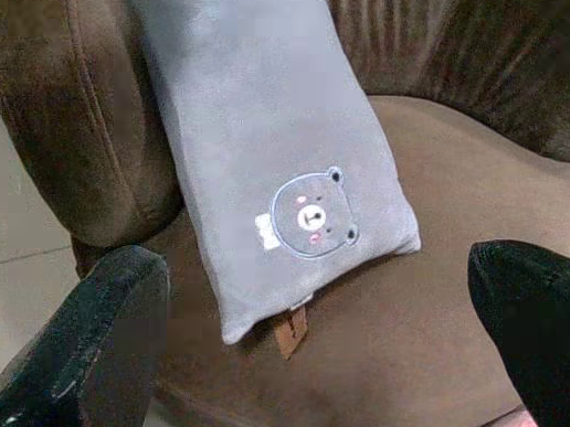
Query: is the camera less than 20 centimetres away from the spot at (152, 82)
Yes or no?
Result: No
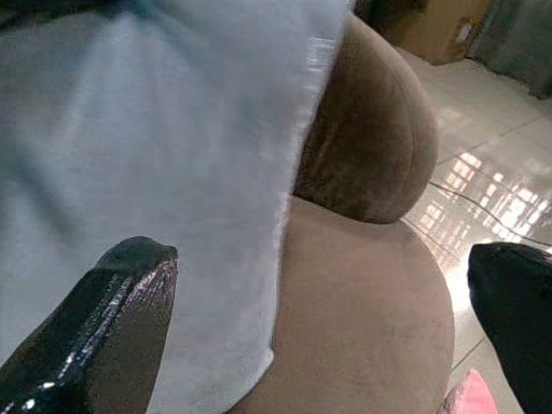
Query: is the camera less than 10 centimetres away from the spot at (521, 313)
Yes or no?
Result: Yes
